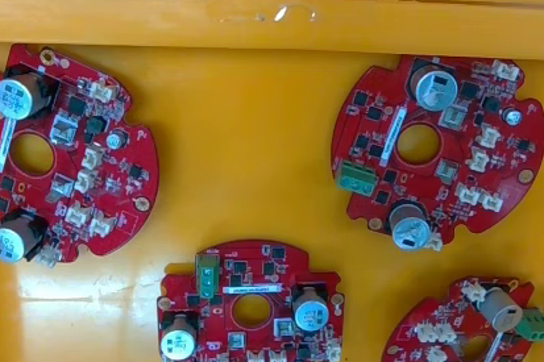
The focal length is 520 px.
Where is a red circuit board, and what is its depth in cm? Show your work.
Pixel: (245, 267)
Edges: (158, 322), (343, 322)
Apparent size = 343 - 158 = 185 px
True size ≈ 9.0 cm
Distance = focal length × true size / apparent size = 520 × 9.0 / 185 = 25.3 cm
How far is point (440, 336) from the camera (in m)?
0.255
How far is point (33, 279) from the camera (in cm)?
24.7
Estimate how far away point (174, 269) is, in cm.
25.0
